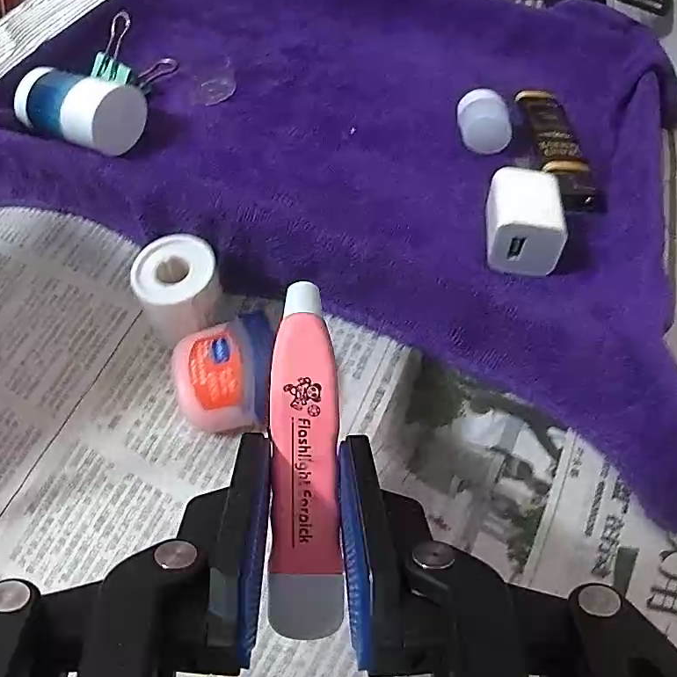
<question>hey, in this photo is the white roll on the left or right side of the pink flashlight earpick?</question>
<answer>left</answer>
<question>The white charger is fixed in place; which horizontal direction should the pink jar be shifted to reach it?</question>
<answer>right</answer>
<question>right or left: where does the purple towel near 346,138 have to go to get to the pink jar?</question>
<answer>left</answer>
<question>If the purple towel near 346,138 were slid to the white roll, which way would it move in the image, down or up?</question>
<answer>down</answer>
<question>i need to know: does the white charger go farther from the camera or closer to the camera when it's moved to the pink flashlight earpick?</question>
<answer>closer</answer>
